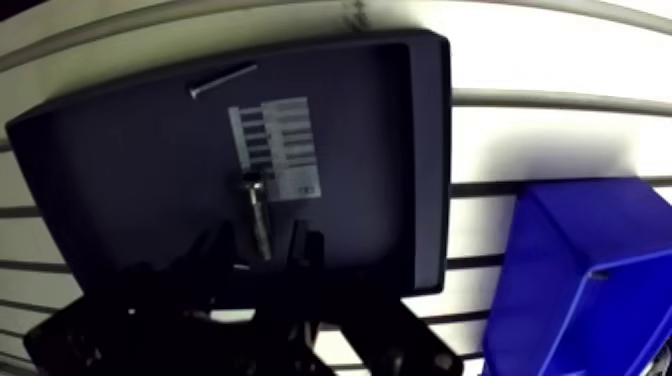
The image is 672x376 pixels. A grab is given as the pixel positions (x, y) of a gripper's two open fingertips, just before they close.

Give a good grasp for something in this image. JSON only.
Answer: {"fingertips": [[231, 214], [293, 213]]}

